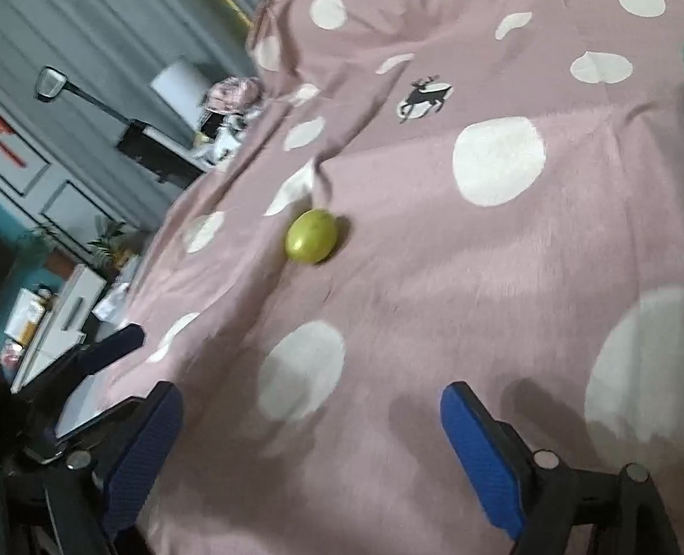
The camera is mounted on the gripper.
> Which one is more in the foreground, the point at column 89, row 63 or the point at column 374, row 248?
The point at column 374, row 248.
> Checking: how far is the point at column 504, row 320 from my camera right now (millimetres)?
155 mm.
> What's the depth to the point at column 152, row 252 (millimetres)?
487 mm.
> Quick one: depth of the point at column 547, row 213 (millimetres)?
169 mm.
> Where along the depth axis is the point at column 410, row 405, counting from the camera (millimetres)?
157 mm.
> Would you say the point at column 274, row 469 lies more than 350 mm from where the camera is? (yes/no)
No.
